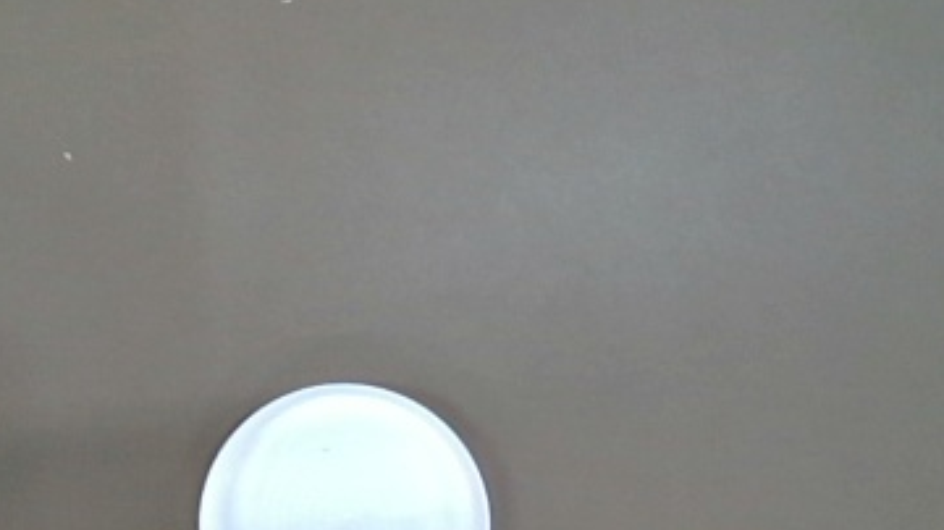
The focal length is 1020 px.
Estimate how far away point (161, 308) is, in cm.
64.8
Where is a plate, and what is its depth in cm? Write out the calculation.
Position in the image: (342, 491)
Edge pixels: (200, 526), (489, 526)
Apparent size = 489 - 200 = 289 px
Physical size ≈ 18.4 cm
Distance = focal length · physical size / apparent size = 1020 · 18.4 / 289 = 64.9 cm
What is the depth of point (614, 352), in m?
0.646
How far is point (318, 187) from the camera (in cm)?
63.7
